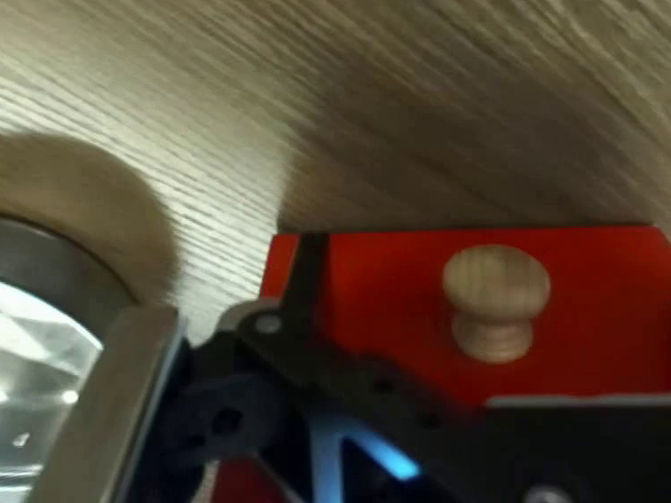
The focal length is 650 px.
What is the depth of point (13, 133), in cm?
18.3
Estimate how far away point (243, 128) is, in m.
0.183
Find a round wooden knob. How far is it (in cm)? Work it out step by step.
Pixel: (495, 286)
Edge pixels: (496, 244), (496, 364)
Apparent size = 364 - 244 = 120 px
Physical size: about 2.9 cm
Depth = focal length * physical size / apparent size = 650 * 2.9 / 120 = 15.7 cm
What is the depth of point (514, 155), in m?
0.188
